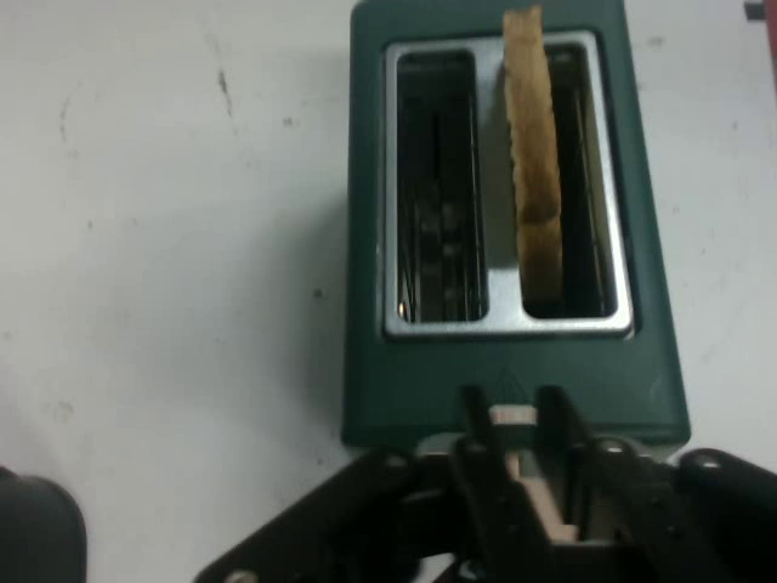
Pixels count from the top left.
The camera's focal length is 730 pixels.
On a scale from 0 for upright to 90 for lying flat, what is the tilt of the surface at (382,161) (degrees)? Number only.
88
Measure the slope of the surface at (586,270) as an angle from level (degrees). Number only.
70
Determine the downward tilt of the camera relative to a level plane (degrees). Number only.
67
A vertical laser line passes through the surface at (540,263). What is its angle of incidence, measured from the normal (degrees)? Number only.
71
